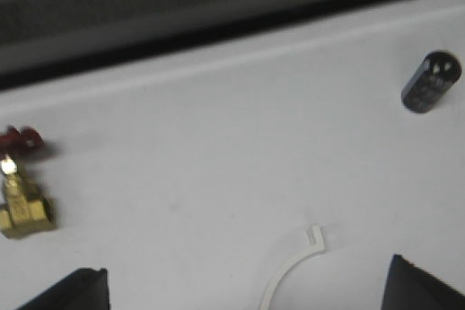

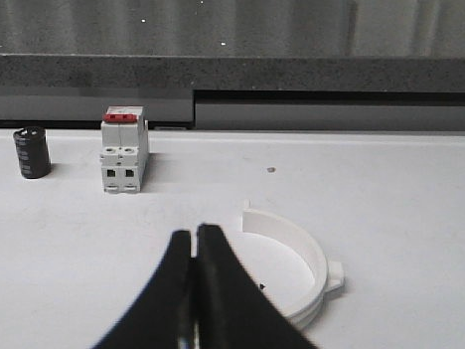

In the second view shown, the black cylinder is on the left.
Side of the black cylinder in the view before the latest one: right.
